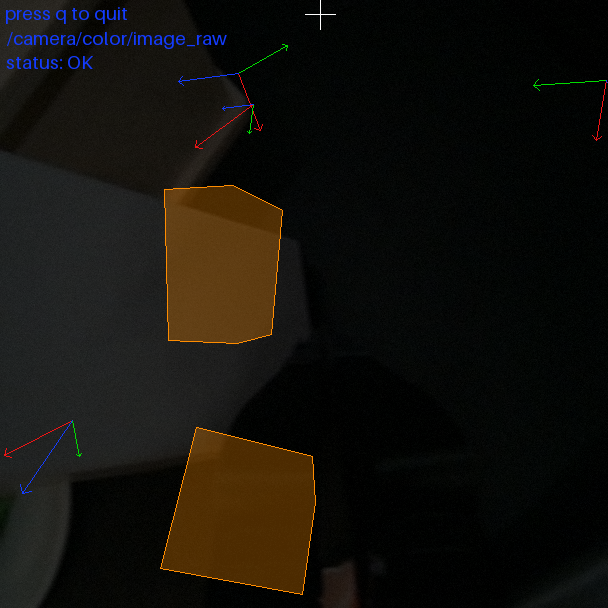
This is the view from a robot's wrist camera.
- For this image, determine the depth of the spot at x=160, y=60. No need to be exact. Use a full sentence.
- Relative to the camera, the spot at x=160, y=60 sits at a depth of 18 cm.
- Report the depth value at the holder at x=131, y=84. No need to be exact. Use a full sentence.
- The camera is separated from the holder at x=131, y=84 by 17 cm.
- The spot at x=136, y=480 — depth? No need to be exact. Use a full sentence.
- Along the camera's viewing axis, the spot at x=136, y=480 is 21 cm out.
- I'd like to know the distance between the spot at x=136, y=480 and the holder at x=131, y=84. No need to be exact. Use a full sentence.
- Taking depth into account, the spot at x=136, y=480 and the holder at x=131, y=84 are 16 cm apart.
